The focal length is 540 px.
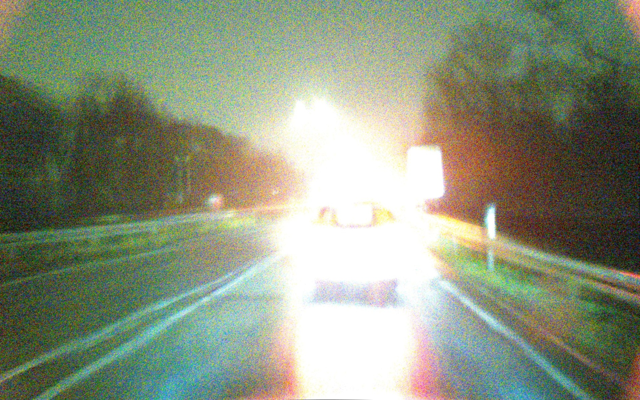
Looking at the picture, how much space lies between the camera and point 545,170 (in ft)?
56.7

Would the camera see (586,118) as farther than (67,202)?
No

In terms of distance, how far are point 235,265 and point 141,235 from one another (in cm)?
703

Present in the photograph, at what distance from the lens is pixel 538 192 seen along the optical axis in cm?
1734

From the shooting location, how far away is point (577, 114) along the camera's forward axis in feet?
52.8

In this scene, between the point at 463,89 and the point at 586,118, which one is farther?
the point at 463,89

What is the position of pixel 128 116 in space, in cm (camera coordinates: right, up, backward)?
(-1617, 627, -4414)

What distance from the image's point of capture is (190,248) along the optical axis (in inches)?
680

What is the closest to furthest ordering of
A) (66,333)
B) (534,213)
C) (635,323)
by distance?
(66,333), (635,323), (534,213)

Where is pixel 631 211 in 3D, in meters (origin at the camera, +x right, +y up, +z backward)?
(7.25, -0.32, -12.74)

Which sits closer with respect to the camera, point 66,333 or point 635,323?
point 66,333

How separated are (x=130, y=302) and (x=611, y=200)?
11466mm

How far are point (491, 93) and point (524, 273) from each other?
30.3 metres

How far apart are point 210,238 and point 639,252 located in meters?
14.8

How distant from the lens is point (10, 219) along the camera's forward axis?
33.7m

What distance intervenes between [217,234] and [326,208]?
16543mm

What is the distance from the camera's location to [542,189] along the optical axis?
17.0 m

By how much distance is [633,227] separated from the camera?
1246cm

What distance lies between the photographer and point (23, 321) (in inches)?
268

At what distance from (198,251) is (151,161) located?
33.6m

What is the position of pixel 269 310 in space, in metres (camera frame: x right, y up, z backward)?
(-0.78, -1.52, -7.56)

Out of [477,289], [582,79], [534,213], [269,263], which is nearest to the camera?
[477,289]

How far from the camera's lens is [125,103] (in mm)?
44388
